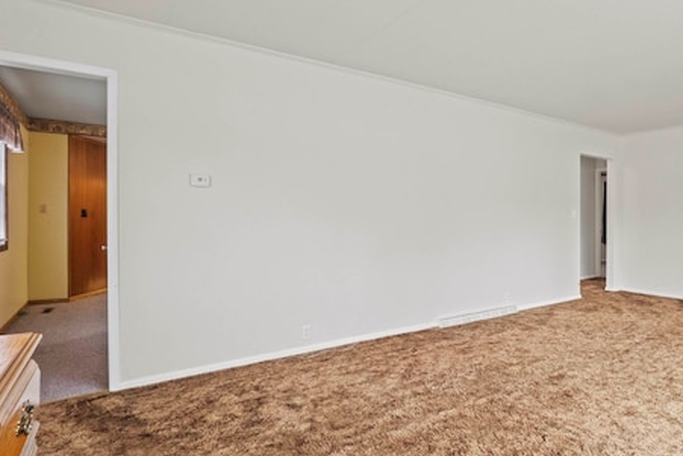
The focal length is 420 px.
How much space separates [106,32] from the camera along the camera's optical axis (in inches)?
119

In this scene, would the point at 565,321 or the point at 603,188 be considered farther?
the point at 603,188

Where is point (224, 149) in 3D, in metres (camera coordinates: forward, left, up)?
(3.40, 0.89, 0.63)

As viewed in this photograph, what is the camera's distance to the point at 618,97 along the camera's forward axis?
168 inches

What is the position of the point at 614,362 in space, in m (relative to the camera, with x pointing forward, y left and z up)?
(3.19, -2.22, -1.10)

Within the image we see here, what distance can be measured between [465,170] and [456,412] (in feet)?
9.29

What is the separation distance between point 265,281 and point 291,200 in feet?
2.30

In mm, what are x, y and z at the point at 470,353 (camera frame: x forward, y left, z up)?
(3570, -1132, -1087)

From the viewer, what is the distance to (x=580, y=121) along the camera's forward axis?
214 inches

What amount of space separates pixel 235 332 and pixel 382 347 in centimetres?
127

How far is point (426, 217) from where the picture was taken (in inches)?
172

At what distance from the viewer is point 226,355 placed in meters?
3.46

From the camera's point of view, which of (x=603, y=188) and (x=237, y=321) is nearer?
(x=237, y=321)

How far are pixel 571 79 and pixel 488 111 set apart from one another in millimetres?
1112

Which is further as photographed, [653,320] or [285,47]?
[653,320]

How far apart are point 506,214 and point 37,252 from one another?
21.0 ft

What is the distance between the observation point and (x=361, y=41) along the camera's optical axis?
322cm

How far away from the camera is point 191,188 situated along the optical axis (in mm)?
3315

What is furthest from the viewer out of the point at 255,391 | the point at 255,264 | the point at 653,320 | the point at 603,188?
the point at 603,188

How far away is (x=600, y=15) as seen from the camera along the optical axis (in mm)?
2538

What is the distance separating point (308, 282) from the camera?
12.3ft

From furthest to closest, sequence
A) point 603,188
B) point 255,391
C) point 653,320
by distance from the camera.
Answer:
point 603,188, point 653,320, point 255,391

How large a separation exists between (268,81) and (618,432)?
345 centimetres
